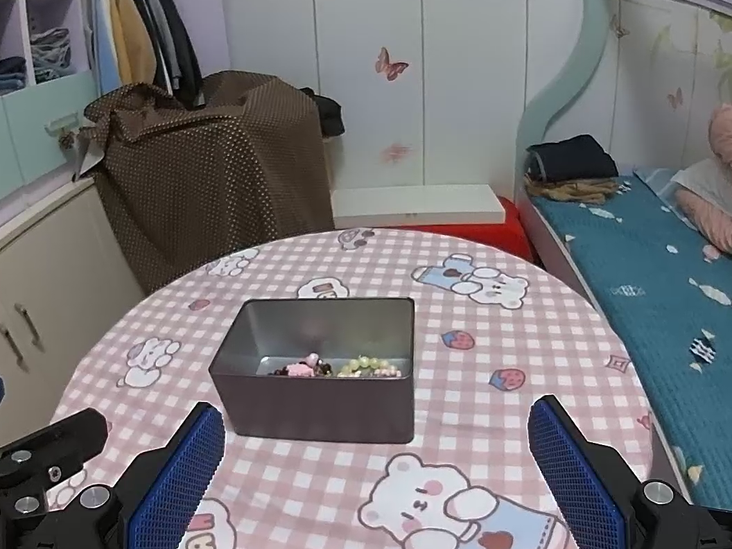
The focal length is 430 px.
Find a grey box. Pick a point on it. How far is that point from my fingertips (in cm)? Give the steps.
Where the fingertips would meet: pixel (377, 414), depth ~ 12.9 cm
Grey box: pixel (273, 333), depth ~ 37.0 cm
Ahead = object depth - fingertip depth = 37.0 - 12.9 = 24.1 cm
Right of the fingertips ~ -8.9 cm
Down from the fingertips ~ -0.3 cm
Distance = sqrt(ahead**2 + right**2 + down**2) = sqrt(24.1**2 + (-8.9)**2 + (-0.3)**2) = 25.7 cm
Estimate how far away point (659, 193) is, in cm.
139.9
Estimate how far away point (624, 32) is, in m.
1.24
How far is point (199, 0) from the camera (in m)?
1.24
